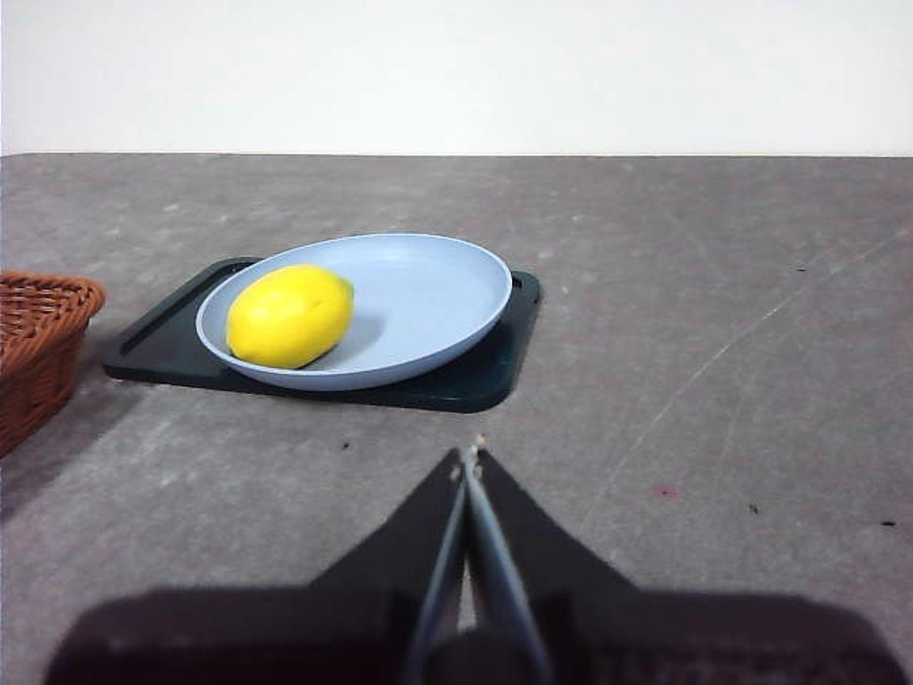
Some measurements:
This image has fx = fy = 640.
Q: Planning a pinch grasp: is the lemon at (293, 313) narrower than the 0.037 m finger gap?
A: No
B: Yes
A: A: No
